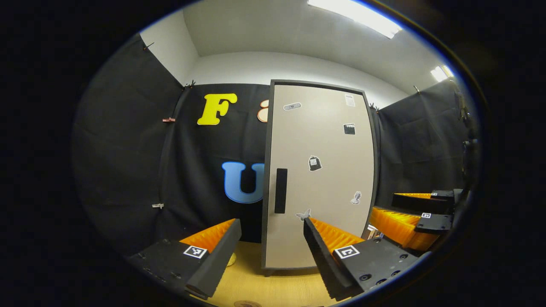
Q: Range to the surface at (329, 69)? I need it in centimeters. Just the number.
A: 128.2
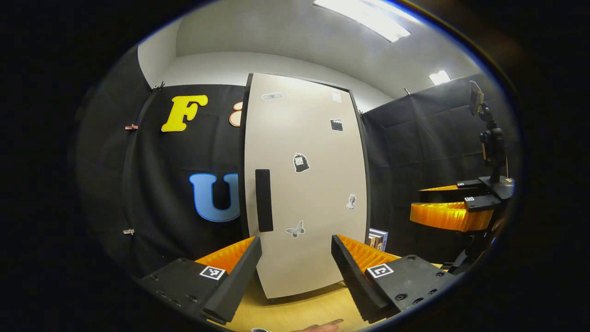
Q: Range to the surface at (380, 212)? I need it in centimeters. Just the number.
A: 114.6
